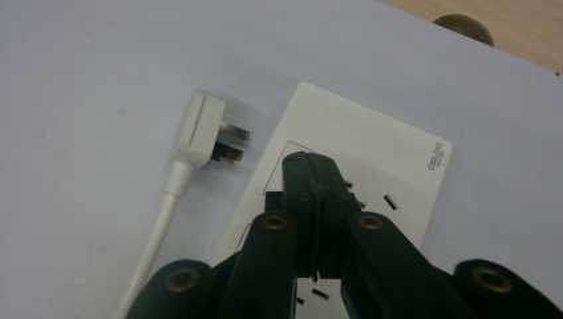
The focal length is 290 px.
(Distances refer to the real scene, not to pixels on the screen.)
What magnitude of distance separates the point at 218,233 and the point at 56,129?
11.9 centimetres

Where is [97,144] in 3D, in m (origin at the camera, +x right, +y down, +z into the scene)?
(-0.109, -0.009, 0.171)

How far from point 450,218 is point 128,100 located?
200 mm

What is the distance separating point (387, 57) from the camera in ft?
0.59

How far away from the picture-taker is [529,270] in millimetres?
149

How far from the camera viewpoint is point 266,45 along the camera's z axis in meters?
0.18

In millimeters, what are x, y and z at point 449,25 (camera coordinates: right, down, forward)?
(124, -98, 212)

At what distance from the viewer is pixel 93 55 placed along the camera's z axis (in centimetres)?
18.6

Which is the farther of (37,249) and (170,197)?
(37,249)

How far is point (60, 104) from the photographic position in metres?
0.18

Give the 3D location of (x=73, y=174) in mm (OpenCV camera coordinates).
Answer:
(-120, 9, 166)

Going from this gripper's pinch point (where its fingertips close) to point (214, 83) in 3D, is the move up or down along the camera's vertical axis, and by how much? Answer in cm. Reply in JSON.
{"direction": "up", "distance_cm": 5.4}

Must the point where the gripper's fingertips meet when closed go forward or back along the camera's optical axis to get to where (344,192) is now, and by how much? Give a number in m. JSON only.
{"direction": "back", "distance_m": 0.034}

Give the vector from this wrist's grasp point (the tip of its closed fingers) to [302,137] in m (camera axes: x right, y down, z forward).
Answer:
(0.002, -0.017, 0.031)

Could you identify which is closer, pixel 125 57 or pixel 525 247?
pixel 525 247

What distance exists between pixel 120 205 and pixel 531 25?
305mm

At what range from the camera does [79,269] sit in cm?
15.3

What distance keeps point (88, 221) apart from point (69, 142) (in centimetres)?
5.0

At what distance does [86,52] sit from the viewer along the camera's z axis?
186 mm

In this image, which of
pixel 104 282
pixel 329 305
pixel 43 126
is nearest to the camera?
pixel 329 305

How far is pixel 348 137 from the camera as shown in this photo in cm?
14.3

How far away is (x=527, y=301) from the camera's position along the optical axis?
0.167 feet

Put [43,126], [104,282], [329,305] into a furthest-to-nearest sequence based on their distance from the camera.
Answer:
[43,126]
[104,282]
[329,305]

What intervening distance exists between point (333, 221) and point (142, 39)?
18.1cm

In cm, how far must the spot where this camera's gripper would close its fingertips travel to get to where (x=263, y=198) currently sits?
3.1

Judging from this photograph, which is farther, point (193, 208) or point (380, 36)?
point (380, 36)

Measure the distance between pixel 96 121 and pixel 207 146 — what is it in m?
0.09
